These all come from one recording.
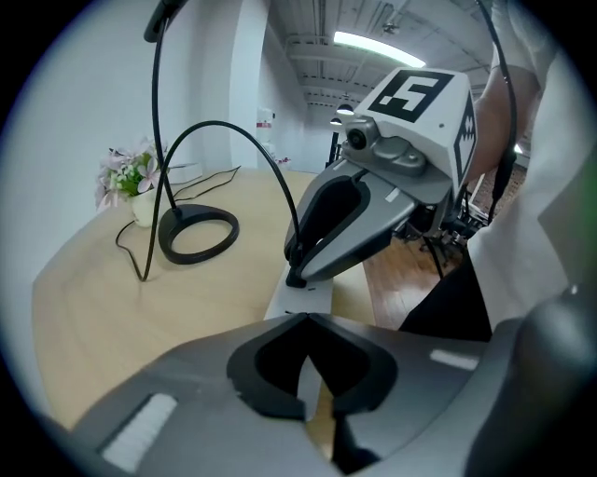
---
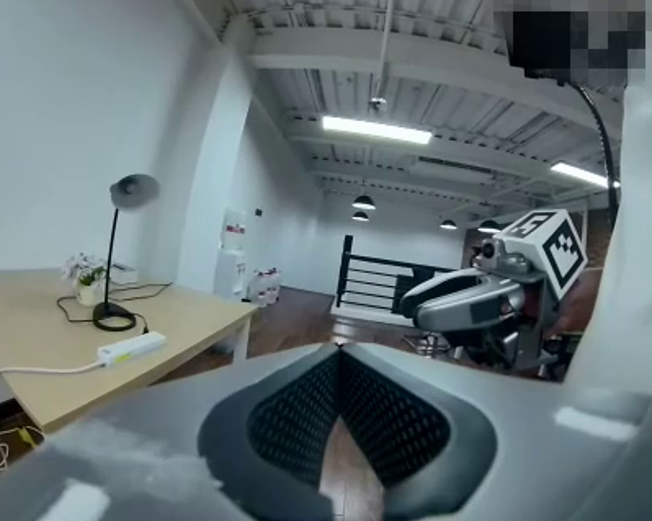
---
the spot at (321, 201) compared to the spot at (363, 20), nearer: the spot at (363, 20)
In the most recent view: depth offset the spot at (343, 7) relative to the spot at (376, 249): -3.32 m
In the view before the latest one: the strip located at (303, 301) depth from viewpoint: 0.12 m
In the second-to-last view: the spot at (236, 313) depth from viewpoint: 0.13 m
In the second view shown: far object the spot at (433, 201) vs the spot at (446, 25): the spot at (433, 201)
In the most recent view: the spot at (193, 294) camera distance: 1.16 m
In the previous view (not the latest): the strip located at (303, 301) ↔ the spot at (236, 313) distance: 0.08 m
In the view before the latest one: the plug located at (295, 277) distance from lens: 0.13 m
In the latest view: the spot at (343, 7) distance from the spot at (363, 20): 0.20 m
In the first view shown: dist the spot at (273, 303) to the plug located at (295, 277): 0.03 m
